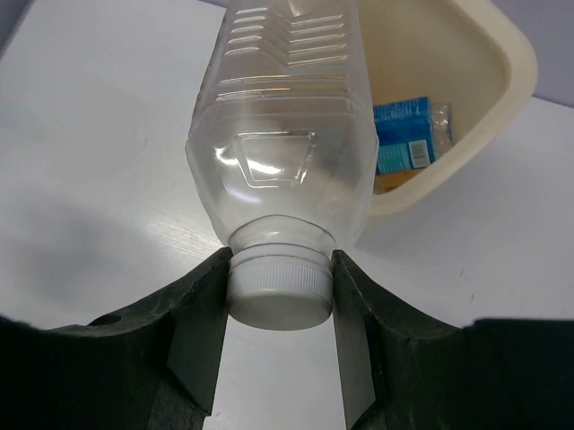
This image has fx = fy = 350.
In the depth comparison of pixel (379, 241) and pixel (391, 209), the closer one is pixel (391, 209).
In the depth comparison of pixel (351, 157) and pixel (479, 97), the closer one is pixel (351, 157).
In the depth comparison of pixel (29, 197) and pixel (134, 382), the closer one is pixel (134, 382).
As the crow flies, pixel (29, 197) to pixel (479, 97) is 0.616 m.
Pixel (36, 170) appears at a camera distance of 0.540 m.
